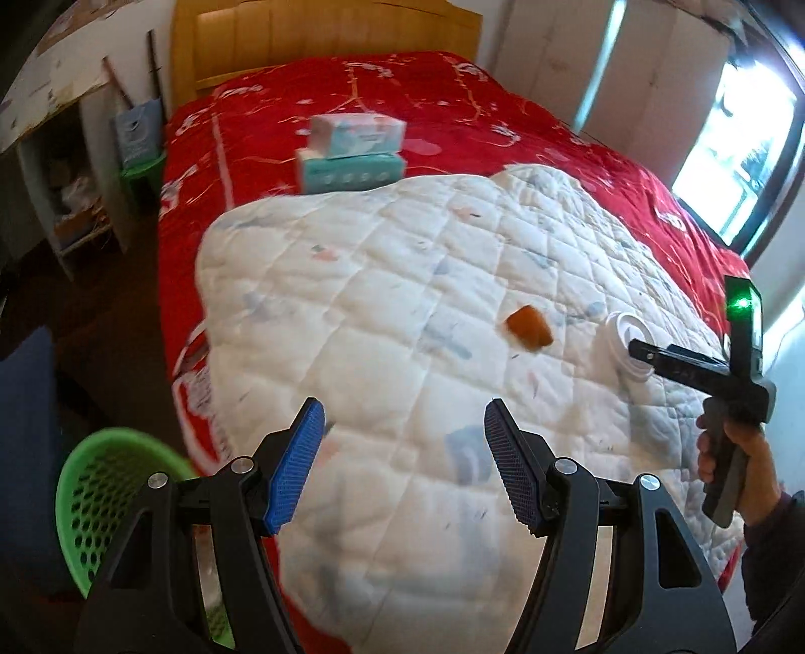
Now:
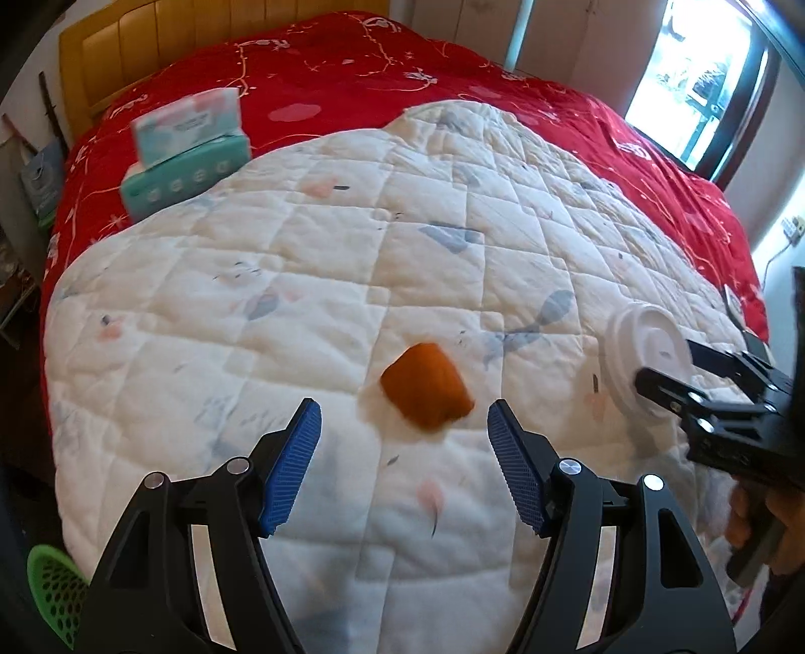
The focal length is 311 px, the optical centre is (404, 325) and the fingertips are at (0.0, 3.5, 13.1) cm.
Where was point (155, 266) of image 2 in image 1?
[356, 227]
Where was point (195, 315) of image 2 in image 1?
[400, 263]
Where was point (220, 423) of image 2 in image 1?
[425, 319]
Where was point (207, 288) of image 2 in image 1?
[404, 250]
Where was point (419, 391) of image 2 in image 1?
[528, 328]
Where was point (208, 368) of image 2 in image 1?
[413, 291]
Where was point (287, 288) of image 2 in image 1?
[452, 264]
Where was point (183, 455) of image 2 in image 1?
[406, 329]
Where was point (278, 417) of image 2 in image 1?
[459, 323]
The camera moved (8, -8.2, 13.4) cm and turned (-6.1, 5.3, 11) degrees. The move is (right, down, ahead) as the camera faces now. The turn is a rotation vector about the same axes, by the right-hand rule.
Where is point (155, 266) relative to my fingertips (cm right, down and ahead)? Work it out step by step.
Match in image 1: (356, 227)
Lens distortion: too large to triangulate
Depth ≈ 17.2 cm
Right of the camera ≈ -18.4 cm
Down from the camera ≈ -4.3 cm
From the fingertips = (right, down, depth) - fingertips = (-18.4, -4.3, 17.2) - (0.0, 3.5, 13.1) = (-18.4, -7.8, 4.1) cm
If I closed now, would that point be between the fingertips? no
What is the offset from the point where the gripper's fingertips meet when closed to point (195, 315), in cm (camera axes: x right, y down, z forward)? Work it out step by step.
Match in image 1: (400, 263)
Lens distortion: too large to triangulate
Depth ≈ 15.8 cm
Right of the camera ≈ -12.7 cm
Down from the camera ≈ -0.6 cm
From the fingertips = (right, down, depth) - fingertips = (-12.7, -0.6, 15.8) - (0.0, 3.5, 13.1) = (-12.7, -4.1, 2.7) cm
If I closed now, would that point be between the fingertips? no
